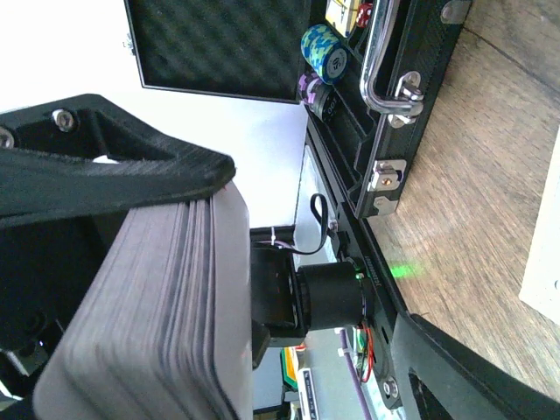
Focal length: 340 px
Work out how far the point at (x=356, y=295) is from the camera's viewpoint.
Roughly 30.8 cm
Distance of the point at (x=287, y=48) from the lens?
Roughly 39.5 cm
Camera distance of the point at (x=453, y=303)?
Roughly 21.0 cm
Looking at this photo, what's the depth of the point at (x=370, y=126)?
Roughly 26.4 cm
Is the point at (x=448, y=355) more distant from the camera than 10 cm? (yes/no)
No
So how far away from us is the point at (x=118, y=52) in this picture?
Roughly 43.4 cm
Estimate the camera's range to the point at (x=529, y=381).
Roughly 15.8 cm
